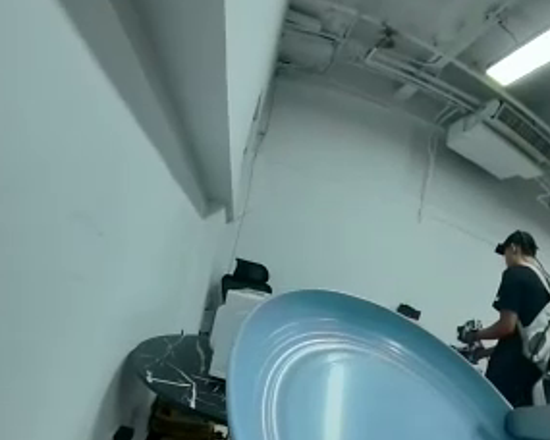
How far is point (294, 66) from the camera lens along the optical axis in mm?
2789

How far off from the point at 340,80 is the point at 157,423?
322.3 centimetres

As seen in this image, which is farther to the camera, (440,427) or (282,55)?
(282,55)

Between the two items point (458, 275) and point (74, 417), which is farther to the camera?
point (458, 275)

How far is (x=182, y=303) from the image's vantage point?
1548 mm

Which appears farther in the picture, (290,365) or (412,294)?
(412,294)

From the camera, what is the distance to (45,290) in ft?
1.240

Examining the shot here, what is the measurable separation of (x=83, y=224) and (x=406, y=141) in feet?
10.130

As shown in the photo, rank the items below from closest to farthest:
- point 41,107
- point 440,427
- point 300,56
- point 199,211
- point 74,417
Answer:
point 440,427, point 41,107, point 74,417, point 199,211, point 300,56

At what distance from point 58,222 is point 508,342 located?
5.908ft

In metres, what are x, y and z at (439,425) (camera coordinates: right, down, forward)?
(0.108, 0.120, 0.138)

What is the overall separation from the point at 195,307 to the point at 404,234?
2.096 meters

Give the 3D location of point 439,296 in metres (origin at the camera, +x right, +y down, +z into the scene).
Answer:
(1.700, 0.687, 2.731)

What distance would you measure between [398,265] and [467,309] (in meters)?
0.995

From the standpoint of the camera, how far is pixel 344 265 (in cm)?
266.6

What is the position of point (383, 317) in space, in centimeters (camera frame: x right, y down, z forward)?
(7.8, 6.5, 19.2)

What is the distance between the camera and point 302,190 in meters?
2.741

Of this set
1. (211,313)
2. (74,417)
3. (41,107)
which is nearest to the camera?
(41,107)

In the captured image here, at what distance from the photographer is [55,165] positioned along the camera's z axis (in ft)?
1.249

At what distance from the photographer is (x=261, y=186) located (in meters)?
2.698

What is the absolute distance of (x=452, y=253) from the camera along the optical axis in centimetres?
282.9

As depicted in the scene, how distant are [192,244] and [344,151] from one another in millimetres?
1849

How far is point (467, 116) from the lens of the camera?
2575mm
